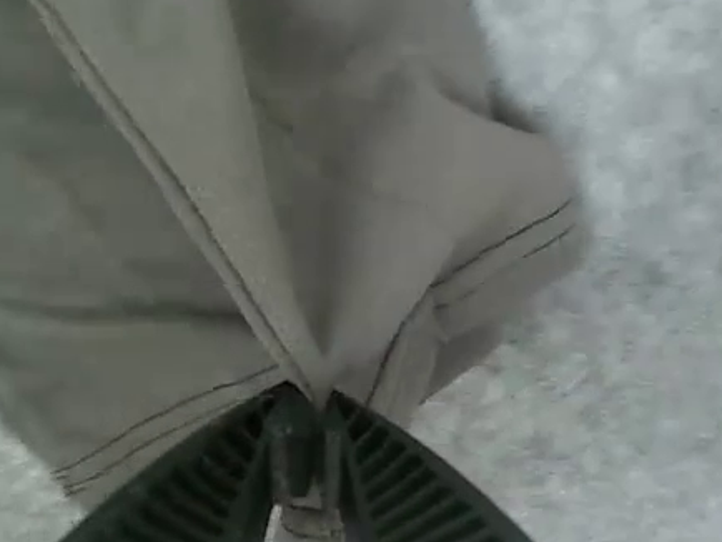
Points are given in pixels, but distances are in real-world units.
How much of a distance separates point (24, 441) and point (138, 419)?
0.040 m

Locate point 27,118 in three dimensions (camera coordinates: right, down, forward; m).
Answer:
(-0.084, -0.038, 0.190)

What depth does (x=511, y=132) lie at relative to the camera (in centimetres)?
20.9

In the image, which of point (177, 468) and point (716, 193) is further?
point (716, 193)

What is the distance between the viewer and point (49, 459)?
226mm

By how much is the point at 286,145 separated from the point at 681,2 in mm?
122

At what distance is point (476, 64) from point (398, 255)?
57 mm

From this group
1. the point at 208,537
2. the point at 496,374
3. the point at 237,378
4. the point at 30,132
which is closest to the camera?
the point at 208,537

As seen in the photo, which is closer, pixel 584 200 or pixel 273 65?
pixel 273 65

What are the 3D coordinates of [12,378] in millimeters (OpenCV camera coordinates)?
(-98, 30, 211)

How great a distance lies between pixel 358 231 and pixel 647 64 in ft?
0.337

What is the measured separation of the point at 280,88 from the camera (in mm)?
200

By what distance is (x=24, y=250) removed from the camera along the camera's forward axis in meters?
0.198

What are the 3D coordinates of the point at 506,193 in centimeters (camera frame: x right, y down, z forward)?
(4.1, -2.2, 20.9)

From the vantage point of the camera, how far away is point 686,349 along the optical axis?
258mm

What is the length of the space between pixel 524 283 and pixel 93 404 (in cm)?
13.0

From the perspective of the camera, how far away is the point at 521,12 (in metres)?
0.213

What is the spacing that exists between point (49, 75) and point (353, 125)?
0.077 m

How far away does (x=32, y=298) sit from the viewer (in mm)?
202

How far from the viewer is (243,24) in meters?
0.193

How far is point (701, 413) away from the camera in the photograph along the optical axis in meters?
0.268

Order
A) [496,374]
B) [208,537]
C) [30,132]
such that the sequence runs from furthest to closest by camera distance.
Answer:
[496,374]
[30,132]
[208,537]

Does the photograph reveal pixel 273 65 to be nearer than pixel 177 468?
No
